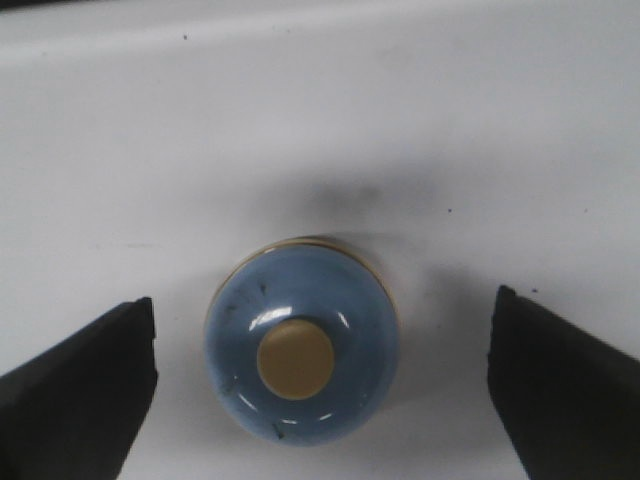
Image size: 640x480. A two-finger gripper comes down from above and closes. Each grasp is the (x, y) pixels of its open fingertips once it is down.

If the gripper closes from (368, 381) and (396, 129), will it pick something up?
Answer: No

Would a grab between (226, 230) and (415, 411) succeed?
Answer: Yes

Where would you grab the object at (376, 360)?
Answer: [[182, 316], [430, 358]]

